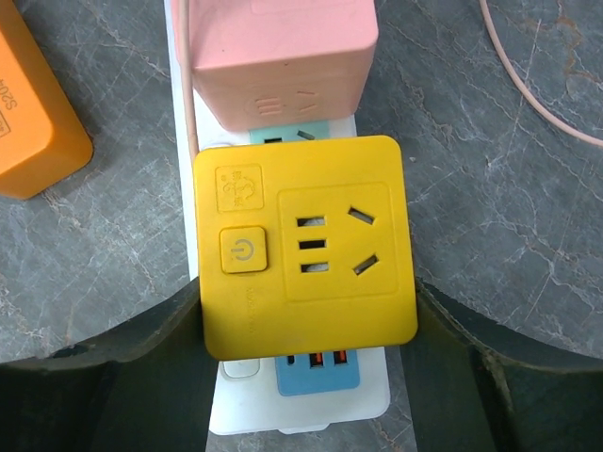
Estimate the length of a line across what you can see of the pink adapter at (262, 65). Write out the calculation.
True size ≈ 5.3 cm
Edges: (192, 65), (370, 65)
Size in the image = 370 - 192 = 178 px
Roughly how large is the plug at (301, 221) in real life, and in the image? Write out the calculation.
True size ≈ 5.7 cm
Edges: (294, 142), (313, 351)
Size in the image = sqrt((313 - 294)^2 + (351 - 142)^2) = 210 px
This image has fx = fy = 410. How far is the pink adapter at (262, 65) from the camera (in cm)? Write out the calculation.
Depth = focal length * true size / size in the image = 410 * 5.3 / 178 = 12.2 cm
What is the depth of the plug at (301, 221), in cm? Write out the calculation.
Depth = focal length * true size / size in the image = 410 * 5.7 / 210 = 11.1 cm
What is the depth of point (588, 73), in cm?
20.4
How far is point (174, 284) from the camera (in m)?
0.20
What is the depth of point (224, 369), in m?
0.17
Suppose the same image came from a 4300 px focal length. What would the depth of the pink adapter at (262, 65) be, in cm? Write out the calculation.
Depth = focal length * true size / size in the image = 4300 * 5.3 / 178 = 128.0 cm
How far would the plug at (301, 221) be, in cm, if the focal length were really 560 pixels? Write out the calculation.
Depth = focal length * true size / size in the image = 560 * 5.7 / 210 = 15.2 cm
